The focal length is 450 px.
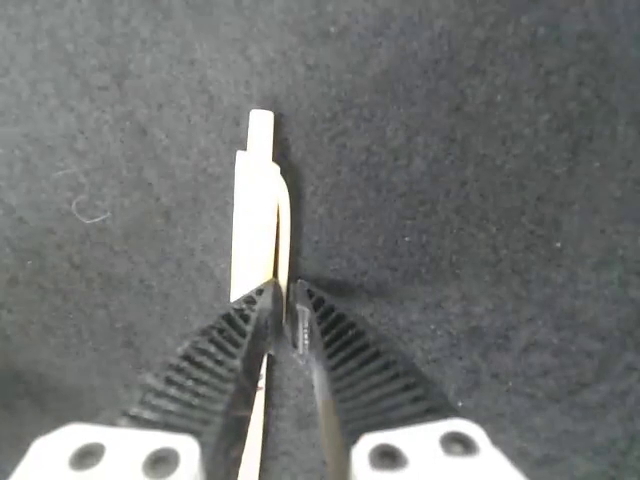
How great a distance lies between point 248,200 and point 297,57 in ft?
0.129

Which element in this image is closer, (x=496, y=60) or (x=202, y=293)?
(x=496, y=60)

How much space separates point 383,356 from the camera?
10.2 centimetres

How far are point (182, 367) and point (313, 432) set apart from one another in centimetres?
6.8

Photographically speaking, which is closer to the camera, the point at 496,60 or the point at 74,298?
the point at 496,60

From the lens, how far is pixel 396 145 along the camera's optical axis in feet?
0.372

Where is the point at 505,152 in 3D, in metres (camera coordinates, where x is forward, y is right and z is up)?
(0.109, 0.046, 0.020)

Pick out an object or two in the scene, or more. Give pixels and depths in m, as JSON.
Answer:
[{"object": "pen", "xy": [255, 210], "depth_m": 0.126}]

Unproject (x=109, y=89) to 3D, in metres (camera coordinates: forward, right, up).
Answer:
(0.123, -0.055, 0.040)

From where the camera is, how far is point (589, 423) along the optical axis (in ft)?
0.428

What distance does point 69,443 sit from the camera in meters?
0.074

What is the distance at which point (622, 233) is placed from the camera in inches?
4.36

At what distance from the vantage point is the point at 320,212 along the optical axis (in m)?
0.123

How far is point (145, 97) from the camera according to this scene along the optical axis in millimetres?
122

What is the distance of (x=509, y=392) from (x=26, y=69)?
0.538ft

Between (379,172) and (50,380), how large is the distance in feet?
0.459

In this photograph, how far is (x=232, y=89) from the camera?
11.6 centimetres
